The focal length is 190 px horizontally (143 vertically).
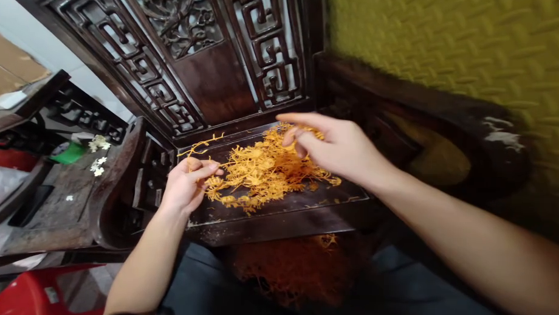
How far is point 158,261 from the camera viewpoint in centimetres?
24.4

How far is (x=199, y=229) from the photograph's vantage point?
47.5 cm

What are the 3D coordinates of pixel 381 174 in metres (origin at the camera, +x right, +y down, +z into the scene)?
(0.101, 0.025, 0.251)

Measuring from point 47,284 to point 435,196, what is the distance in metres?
1.076

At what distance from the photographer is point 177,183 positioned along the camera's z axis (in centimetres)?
26.0

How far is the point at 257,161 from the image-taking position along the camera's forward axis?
338mm

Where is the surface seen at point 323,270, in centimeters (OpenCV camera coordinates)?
(10.8, 39.8, 55.9)

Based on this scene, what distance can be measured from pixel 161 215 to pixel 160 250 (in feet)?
0.240

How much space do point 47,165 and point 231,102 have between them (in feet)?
2.419

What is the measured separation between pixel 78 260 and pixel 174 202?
2.371 feet

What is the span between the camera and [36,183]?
411 mm

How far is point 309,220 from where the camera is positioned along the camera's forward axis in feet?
1.611

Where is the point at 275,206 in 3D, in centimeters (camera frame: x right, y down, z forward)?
(-1.3, 17.1, 52.1)

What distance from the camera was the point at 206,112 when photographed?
60.3 cm

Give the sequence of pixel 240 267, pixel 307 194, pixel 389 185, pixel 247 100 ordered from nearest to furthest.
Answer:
pixel 389 185 < pixel 307 194 < pixel 247 100 < pixel 240 267

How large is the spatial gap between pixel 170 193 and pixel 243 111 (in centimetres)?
47.7

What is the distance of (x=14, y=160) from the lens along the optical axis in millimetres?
451

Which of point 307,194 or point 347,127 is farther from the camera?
point 307,194

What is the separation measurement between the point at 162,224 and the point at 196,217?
0.281 meters

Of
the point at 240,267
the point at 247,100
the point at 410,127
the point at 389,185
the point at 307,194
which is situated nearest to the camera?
the point at 389,185

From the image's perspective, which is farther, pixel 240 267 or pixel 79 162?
pixel 240 267

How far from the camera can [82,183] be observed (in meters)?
0.402
